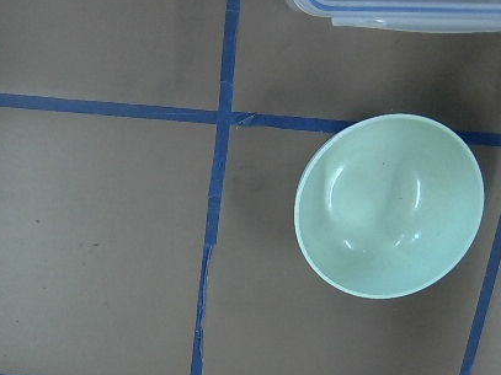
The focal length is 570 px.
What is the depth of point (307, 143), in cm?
44.8
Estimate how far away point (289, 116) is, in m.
0.44
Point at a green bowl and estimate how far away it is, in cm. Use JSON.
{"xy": [389, 198], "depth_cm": 45.6}
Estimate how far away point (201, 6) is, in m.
0.42
